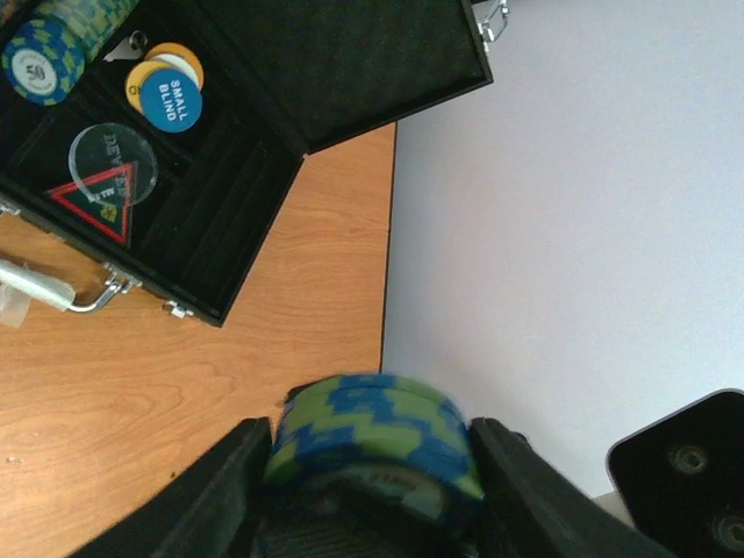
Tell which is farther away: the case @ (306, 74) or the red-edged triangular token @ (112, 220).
case
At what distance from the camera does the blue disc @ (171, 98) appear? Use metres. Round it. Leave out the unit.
0.37
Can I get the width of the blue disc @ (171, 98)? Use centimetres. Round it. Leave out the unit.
5
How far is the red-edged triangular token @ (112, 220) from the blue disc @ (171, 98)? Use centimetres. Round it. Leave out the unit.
11
